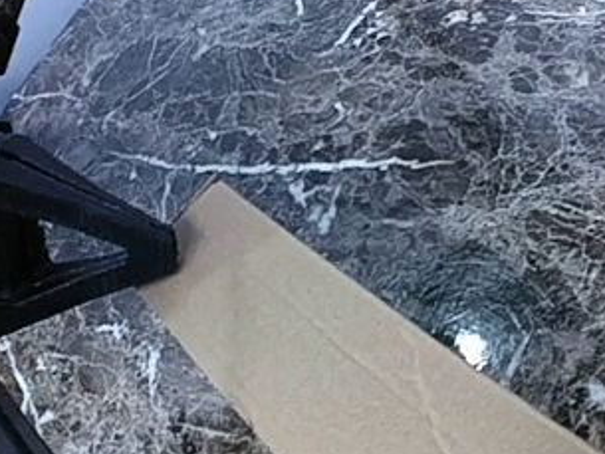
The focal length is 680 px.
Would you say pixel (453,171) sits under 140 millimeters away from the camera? No
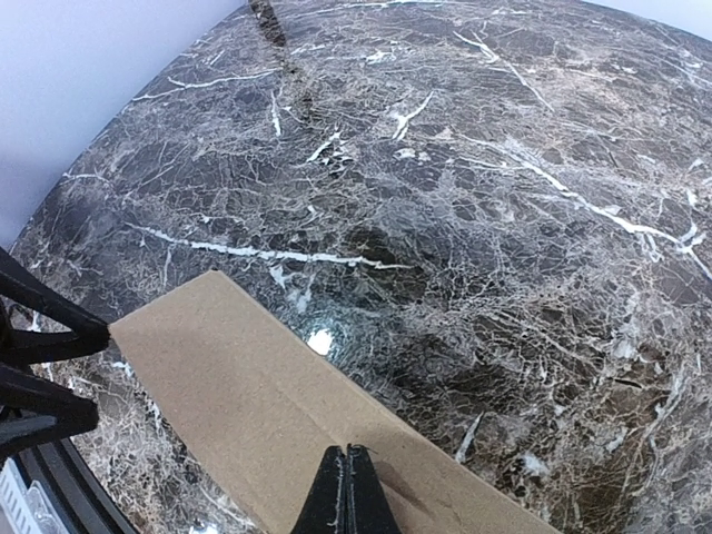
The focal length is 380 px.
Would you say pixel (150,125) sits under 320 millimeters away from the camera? No
